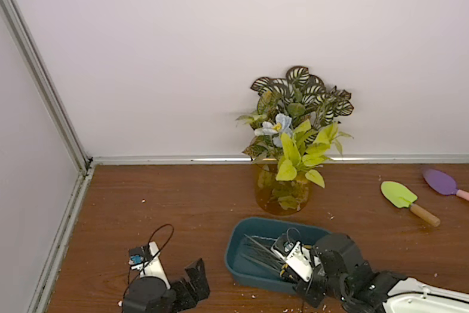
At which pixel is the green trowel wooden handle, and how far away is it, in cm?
(399, 194), 116.1 cm
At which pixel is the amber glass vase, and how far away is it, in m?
(281, 198), 1.122 m
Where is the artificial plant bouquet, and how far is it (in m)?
(296, 126), 0.987 m
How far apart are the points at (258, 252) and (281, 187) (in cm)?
18.4
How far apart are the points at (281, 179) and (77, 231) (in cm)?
56.9
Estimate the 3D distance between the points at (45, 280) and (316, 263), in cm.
69.3
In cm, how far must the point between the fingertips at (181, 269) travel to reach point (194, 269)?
9.7
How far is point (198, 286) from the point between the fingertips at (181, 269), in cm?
10.1
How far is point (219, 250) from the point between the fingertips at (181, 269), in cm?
11.7
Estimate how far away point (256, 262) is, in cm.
102.2
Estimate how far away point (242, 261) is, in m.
1.03
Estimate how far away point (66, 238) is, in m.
1.11
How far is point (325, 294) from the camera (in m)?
0.76
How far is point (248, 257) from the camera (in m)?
1.03
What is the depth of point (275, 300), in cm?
97.0
